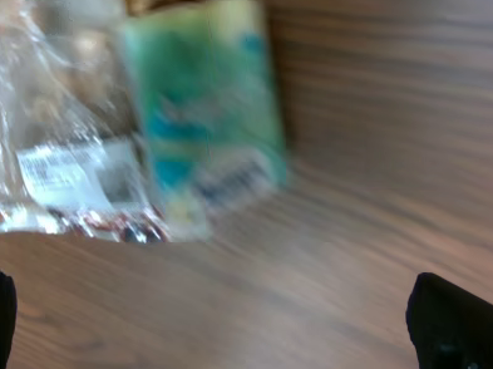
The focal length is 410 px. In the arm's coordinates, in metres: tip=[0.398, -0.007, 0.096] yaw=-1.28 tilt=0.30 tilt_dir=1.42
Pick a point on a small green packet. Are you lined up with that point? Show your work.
Small green packet: pixel (196, 47)
Going straight down, the gripper lands at: (250, 183)
Error right in the picture ≈ -0.020 m
Error up in the picture ≈ 0.050 m
Picture right, in the arm's axes = (cos(yaw), sin(yaw)) = (cos(-1.28), sin(-1.28)) = (0.287, -0.958)
Picture up, in the arm's axes = (-sin(yaw), cos(yaw)) = (0.958, 0.287)
Move = error right × picture right + error up × picture up = -0.020 × (0.287, -0.958) + 0.050 × (0.958, 0.287) = (0.042, 0.034) m
Target = tip + move = (0.398, -0.007) + (0.042, 0.034) = (0.440, 0.027) m
Length of the move = √(0.042² + 0.034²) = 0.054 m
Lined up (within 0.02 m)? 0.054 ≥ 0.02, so no
